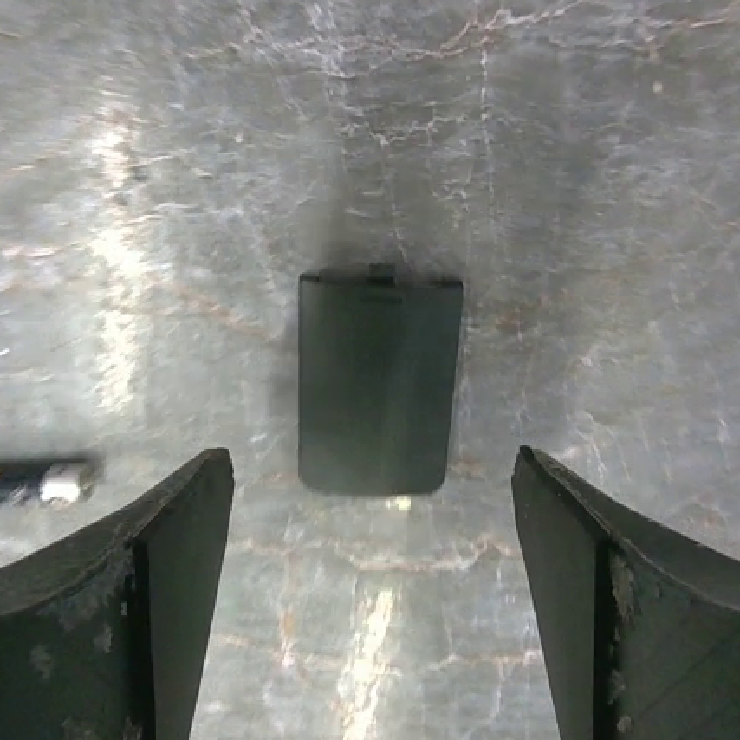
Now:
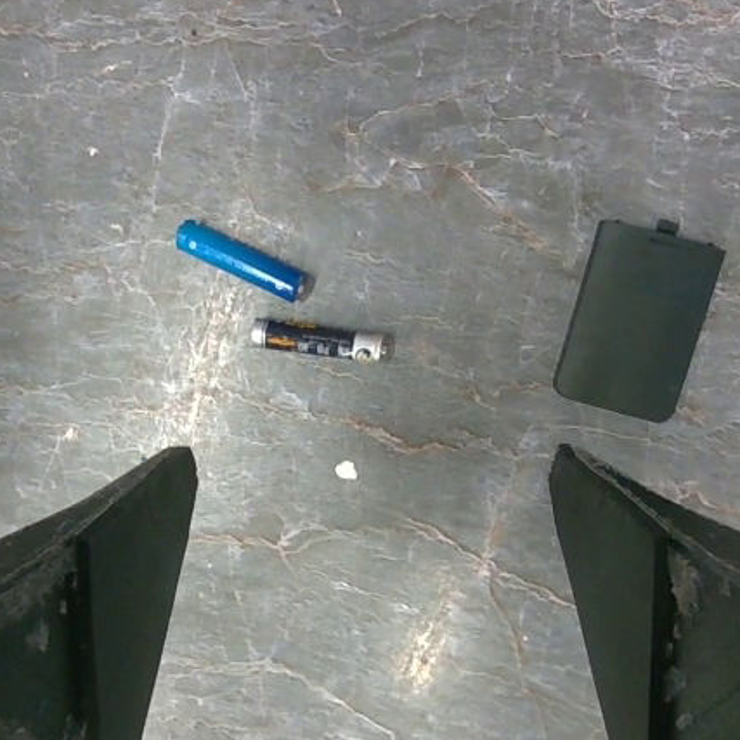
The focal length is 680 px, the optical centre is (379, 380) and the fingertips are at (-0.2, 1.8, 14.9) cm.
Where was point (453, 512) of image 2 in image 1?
[235, 615]
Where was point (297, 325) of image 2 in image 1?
out of view
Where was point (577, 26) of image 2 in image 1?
[190, 11]
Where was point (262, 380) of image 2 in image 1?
out of view
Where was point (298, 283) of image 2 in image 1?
out of view
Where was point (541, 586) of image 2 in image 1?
[352, 662]
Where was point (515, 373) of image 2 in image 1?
[253, 468]
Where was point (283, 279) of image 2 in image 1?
out of view
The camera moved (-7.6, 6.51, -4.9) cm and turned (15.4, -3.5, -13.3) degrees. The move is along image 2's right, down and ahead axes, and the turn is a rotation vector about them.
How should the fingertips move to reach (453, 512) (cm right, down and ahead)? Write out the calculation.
In image 1: (235, 615)
Lens distortion: small
Corrected for the turn = (235, 615) rotated by (-15.4, 3.5, 13.3) degrees = (182, 797)
Shift in y = 797 − 512 = 285 px
Pixels from centre = 797 − 380 = 417 px
Depth = (focal length × move down − pixels from centre × move ahead) ÷ shift = (680 × 6.51 − 417 × (-4.9)) ÷ 285 = (4426.8 − (-2043.3)) ÷ 285 = 6470.1 ÷ 285 = 22.7 cm
Right of the camera = (x − centre x) × depth ÷ focal length = (453 − 379) × 22.7 ÷ 680 = 2.5 cm
Down from the camera = (y − centre y) × depth ÷ focal length = (512 − 380) × 22.7 ÷ 680 = 4.4 cm
From the fingertips = (right, down, depth) − fingertips = (2.5, 4.4, 22.7) − (-0.2, 1.8, 14.9) = (2.7, 2.6, 7.8) cm
Between the fingers? no
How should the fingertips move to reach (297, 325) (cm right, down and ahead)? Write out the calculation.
In image 1: out of view, so can't triangulate
Depth by eye ≈ 21.7 cm
Right of the camera = (x − centre x) × depth ÷ focal length = (297 − 379) × 21.7 ÷ 680 = -2.6 cm
Down from the camera = (y − centre y) × depth ÷ focal length = (325 − 380) × 21.7 ÷ 680 = -1.8 cm
From the fingertips = (right, down, depth) − fingertips = (-2.6, -1.8, 21.7) − (-0.2, 1.8, 14.9) = (-2.4, -3.6, 6.8) cm
Between the fingers? no
